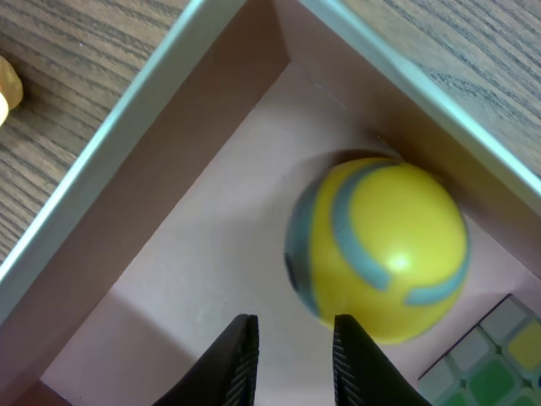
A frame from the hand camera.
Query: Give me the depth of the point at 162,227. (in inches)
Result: 6.4
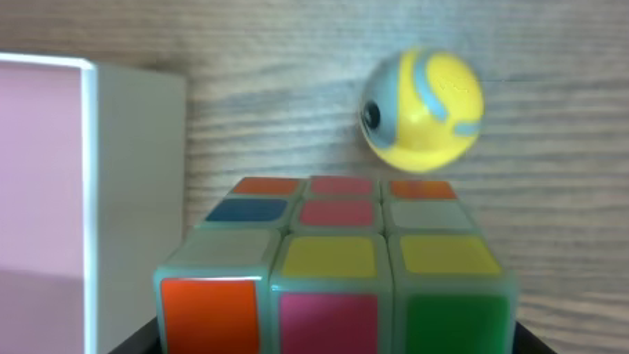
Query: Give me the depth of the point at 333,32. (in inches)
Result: 9.6
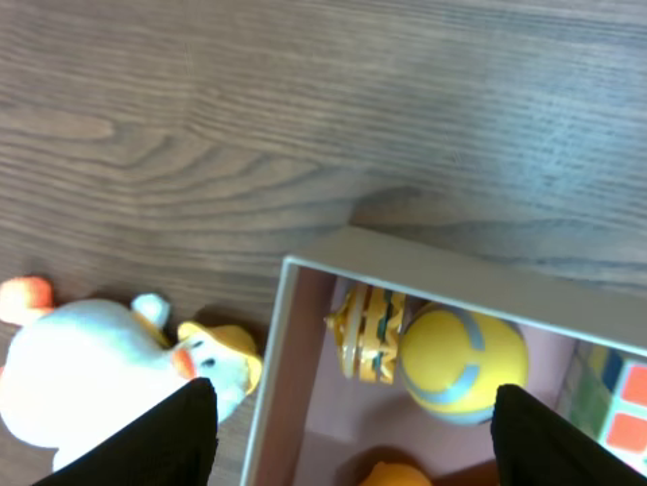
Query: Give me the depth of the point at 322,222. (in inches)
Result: 9.6
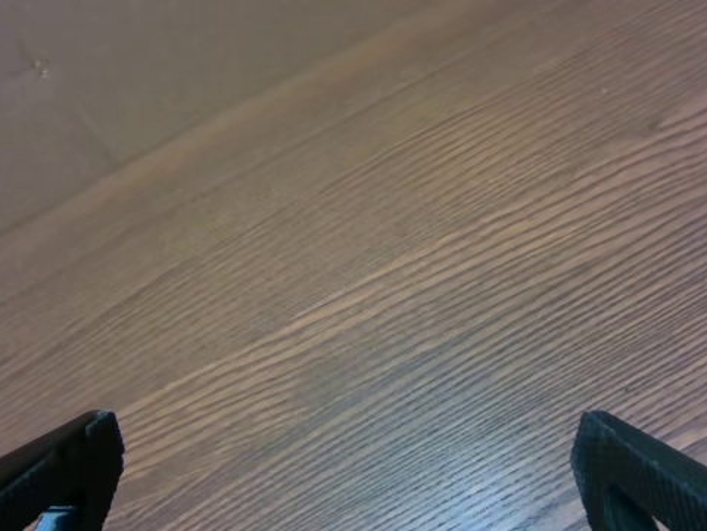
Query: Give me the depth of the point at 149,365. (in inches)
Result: 12.9
